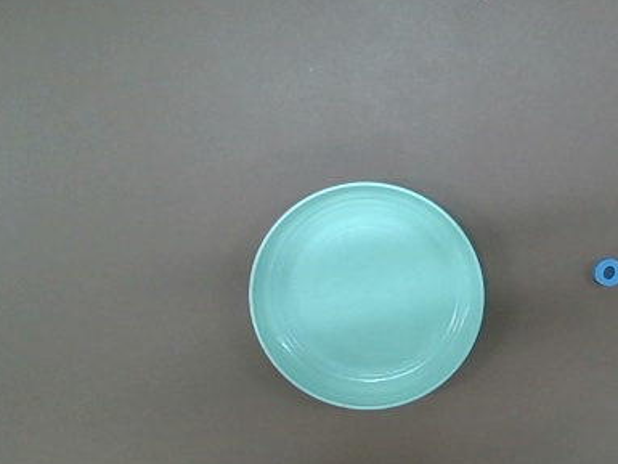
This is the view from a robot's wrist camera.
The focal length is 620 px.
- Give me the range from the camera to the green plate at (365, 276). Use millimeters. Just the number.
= 542
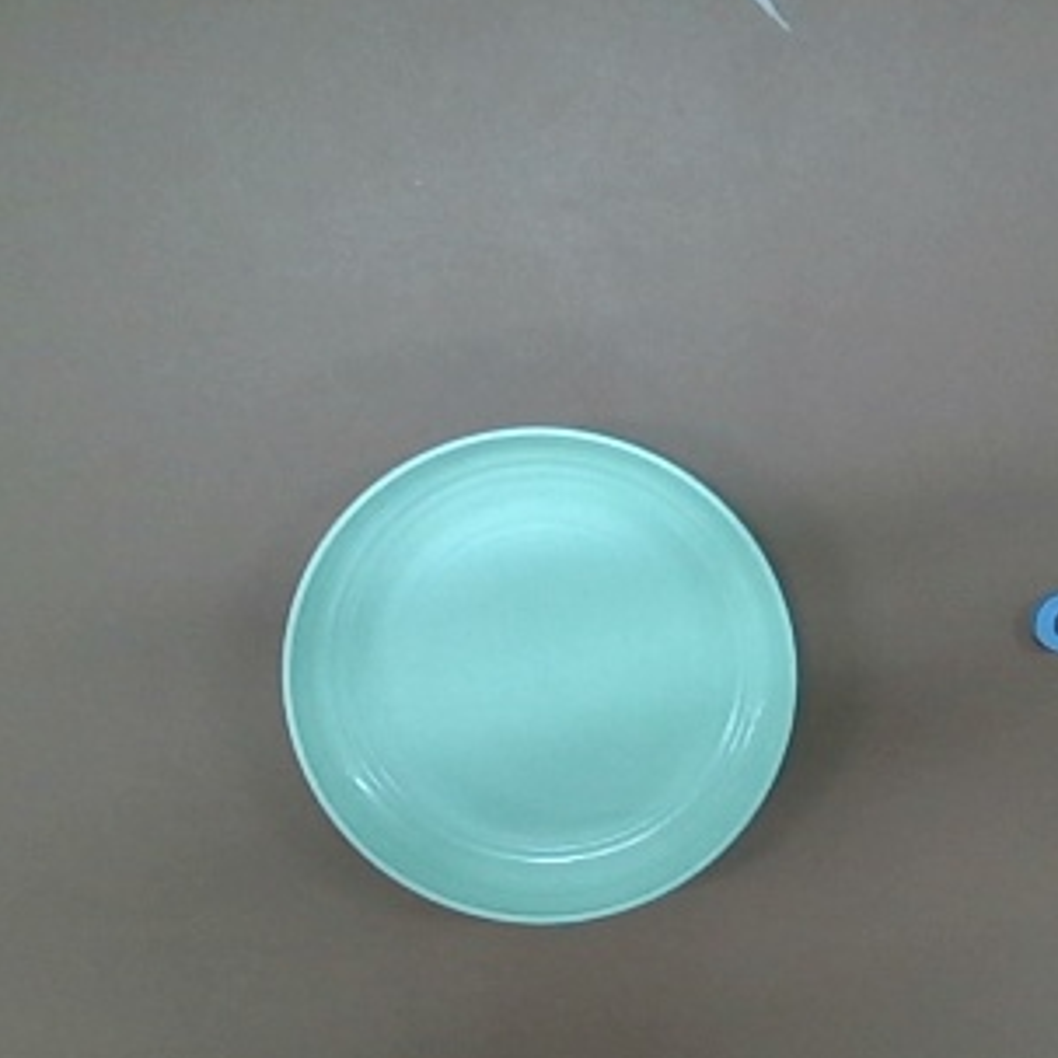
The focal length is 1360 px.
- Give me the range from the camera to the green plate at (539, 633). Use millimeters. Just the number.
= 540
